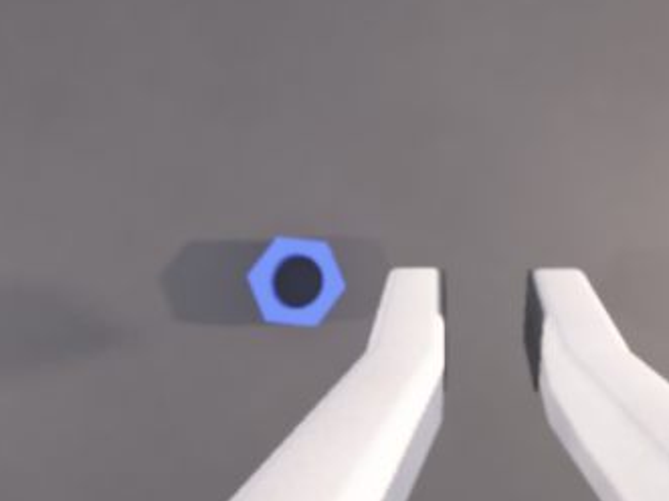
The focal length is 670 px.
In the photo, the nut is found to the left of the gripper.
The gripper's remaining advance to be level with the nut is 2.7 centimetres.
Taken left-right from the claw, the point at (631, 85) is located 4.4 centimetres to the right.
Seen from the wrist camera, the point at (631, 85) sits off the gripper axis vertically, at 2.7 centimetres up.
